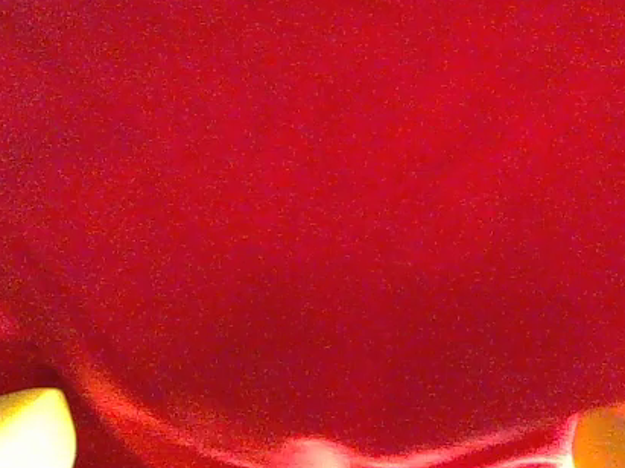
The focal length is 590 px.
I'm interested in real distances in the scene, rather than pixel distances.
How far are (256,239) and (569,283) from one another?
0.046 m

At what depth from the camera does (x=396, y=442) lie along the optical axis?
0.088 m

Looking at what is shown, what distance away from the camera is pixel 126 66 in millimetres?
88

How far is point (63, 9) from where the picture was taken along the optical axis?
0.288ft

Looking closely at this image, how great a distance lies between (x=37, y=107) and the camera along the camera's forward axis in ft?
0.286

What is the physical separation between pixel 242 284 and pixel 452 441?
0.038 meters

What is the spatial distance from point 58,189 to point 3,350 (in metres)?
0.029

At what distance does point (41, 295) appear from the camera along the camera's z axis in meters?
0.088

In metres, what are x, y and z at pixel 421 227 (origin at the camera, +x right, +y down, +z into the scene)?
(0.016, -0.001, 0.087)

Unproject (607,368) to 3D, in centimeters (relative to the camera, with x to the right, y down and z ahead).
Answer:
(4.2, 1.9, 8.5)

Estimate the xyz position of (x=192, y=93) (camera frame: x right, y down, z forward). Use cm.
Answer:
(-1.8, -2.1, 8.8)

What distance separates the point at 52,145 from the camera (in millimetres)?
87

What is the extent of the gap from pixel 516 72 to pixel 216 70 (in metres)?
0.045

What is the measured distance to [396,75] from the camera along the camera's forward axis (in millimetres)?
88

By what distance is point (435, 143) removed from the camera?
87 mm

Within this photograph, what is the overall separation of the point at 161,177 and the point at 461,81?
4.7 centimetres

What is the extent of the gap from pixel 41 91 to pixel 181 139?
22 millimetres

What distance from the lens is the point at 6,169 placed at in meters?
0.086
